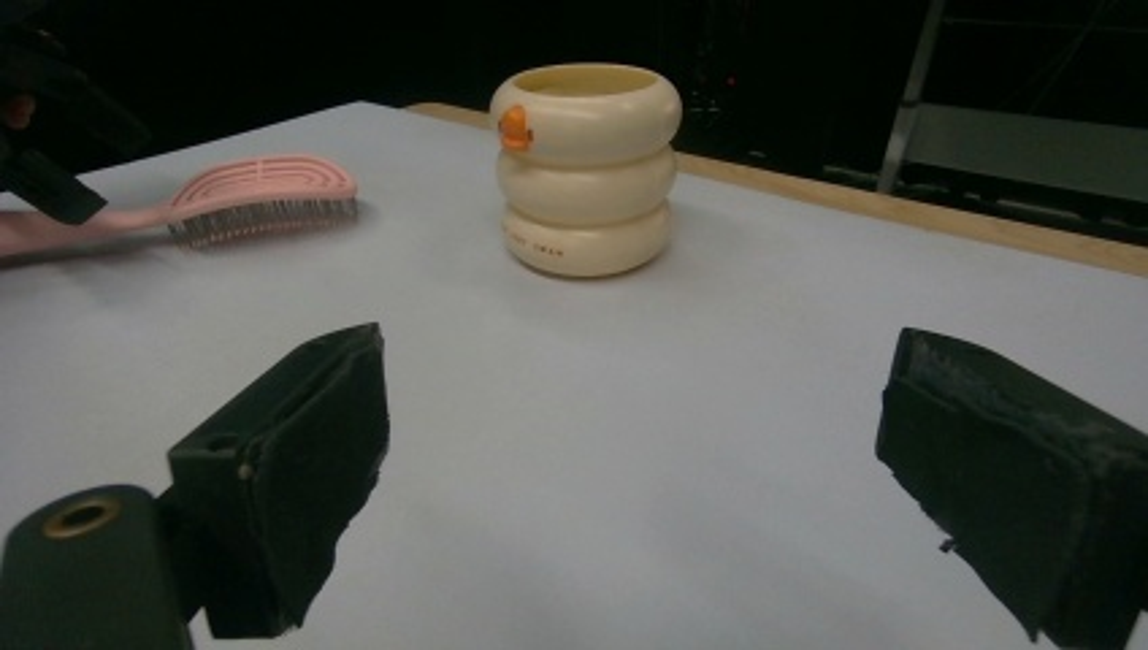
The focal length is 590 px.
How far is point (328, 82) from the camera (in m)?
1.302
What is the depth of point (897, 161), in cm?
152.6
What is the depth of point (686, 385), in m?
0.255
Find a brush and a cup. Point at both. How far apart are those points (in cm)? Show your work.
Brush: pixel (258, 199), depth ≈ 37.2 cm
Cup: pixel (583, 169), depth ≈ 29.3 cm
Offset across the image ≈ 20.5 cm
Depth offset = 37.2 − 29.3 = 7.9 cm
Straight-line distance = √(offset across the image² + depth offset²) = √(20.5² + 7.9²) = 22.0 cm
